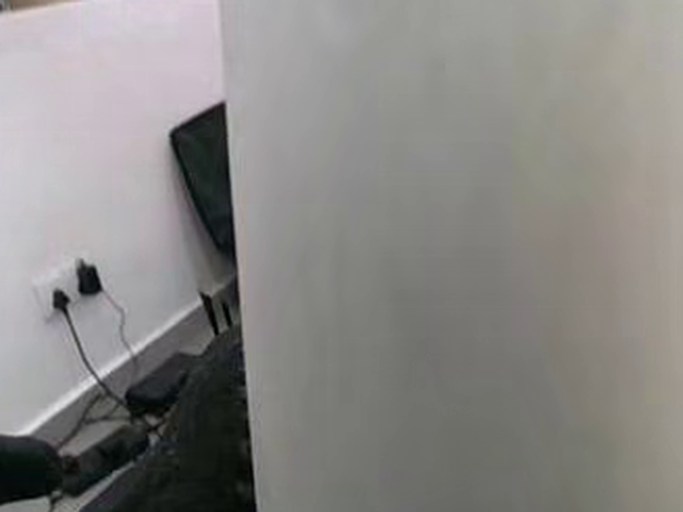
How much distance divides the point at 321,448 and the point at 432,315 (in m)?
0.01

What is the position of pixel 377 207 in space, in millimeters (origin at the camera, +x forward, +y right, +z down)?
(55, 2, -3)

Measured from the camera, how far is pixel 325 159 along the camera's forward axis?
0.186 feet

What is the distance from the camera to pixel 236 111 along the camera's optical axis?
0.06 metres

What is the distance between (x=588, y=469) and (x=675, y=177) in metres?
0.02

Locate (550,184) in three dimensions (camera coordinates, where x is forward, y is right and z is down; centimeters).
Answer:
(5.3, 1.3, -0.5)

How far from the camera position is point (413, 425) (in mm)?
54

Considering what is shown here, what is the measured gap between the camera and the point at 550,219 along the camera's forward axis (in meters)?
0.05

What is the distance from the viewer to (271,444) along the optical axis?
6.1cm

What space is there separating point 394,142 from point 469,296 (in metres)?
0.01

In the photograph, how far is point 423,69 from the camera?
54mm

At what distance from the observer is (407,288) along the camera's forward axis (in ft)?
0.18

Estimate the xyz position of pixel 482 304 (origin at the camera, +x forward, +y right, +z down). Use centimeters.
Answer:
(5.3, 0.9, 0.3)

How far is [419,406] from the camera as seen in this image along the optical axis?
54 mm

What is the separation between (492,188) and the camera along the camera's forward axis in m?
0.05
